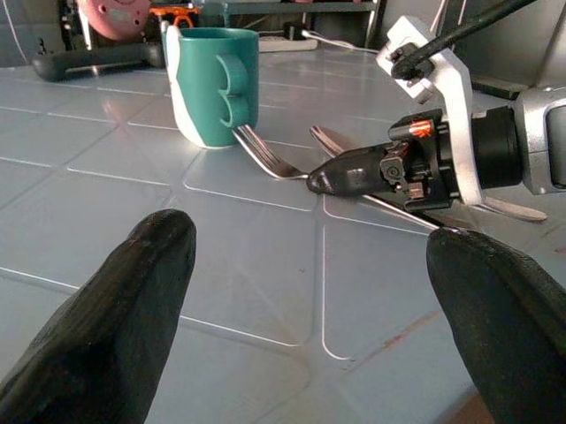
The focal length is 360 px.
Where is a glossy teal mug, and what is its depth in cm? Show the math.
Location: (212, 85)
Opposite edges: (170, 87), (258, 87)
Apparent size = 258 - 170 = 88 px
Real size ~ 7.7 cm
Distance from the camera = focal length * real size / apparent size = 360 * 7.7 / 88 = 31.5 cm
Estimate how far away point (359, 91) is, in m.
0.521
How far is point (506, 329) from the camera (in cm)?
6.9
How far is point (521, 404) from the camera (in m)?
0.066
